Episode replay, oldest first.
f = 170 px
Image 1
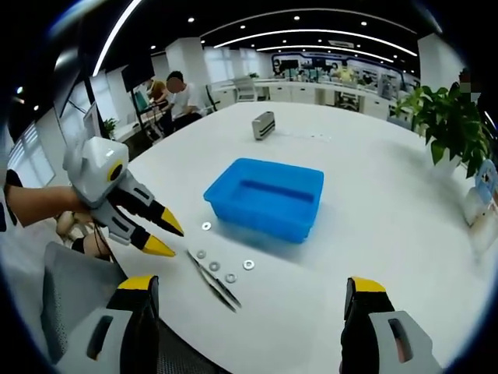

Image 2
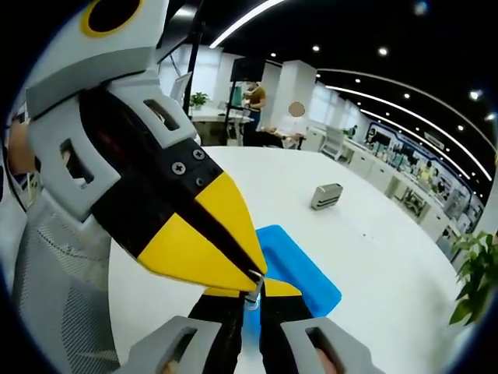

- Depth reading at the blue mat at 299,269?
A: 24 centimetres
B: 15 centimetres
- A
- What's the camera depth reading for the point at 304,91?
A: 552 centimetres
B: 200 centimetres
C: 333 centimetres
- C
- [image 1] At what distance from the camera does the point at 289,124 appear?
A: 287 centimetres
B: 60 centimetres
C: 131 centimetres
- B
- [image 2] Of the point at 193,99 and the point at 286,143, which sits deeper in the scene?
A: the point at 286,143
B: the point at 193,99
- B
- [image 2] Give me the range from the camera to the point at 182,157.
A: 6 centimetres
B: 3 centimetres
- A
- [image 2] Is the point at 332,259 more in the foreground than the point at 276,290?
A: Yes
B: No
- B
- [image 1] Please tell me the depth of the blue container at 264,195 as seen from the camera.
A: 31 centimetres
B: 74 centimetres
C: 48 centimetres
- A
